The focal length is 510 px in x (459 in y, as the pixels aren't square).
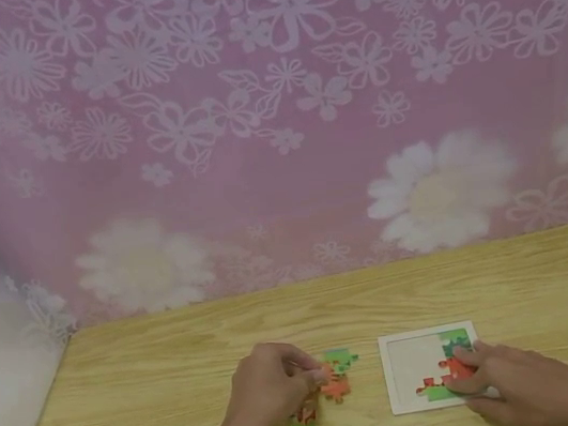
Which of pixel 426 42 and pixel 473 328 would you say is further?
pixel 473 328

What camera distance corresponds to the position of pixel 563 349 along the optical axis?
0.51 metres

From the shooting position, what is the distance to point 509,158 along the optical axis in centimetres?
58.2

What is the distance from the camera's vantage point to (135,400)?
630mm

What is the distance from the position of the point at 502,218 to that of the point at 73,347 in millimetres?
621

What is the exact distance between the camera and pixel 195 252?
674 mm

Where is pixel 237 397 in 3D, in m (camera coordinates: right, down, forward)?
(-0.044, 0.194, 0.475)

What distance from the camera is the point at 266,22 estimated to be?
0.48 meters

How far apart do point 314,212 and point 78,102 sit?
283 millimetres

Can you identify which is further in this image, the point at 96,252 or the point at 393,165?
the point at 96,252

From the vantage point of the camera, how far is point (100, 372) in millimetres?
684

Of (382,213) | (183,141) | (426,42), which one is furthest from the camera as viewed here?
(382,213)

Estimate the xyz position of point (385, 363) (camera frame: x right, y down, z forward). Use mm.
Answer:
(115, 187, 557)

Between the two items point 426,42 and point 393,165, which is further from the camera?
point 393,165

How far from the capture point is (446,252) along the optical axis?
2.197ft

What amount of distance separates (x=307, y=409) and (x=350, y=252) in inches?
9.21

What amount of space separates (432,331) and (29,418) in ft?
1.67

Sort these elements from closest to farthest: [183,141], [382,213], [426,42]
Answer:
[426,42] → [183,141] → [382,213]

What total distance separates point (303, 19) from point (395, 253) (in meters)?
0.35

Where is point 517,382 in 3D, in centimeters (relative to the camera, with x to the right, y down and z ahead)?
(19.7, 15.7, 40.9)

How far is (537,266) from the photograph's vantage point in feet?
1.98

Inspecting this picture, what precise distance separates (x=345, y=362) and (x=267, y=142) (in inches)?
11.31

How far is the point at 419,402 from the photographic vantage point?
1.661 ft
